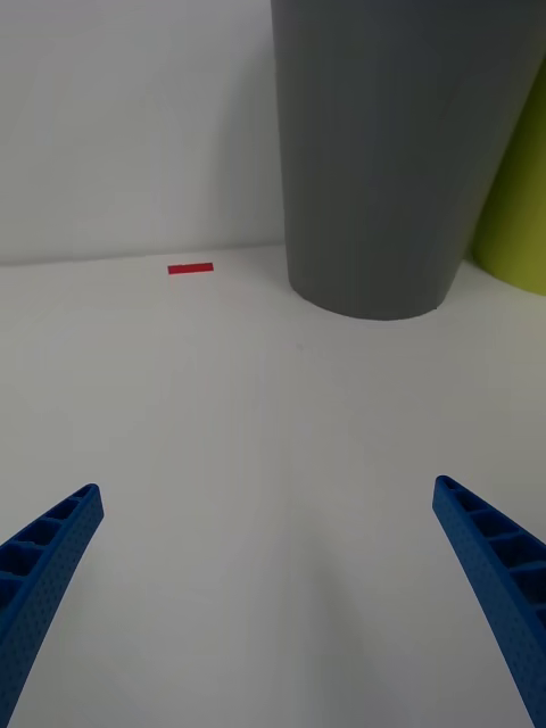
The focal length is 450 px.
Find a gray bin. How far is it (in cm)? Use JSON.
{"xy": [393, 159], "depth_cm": 29.9}
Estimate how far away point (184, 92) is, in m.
0.398
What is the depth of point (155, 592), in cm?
20.0
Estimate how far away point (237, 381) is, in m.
0.320
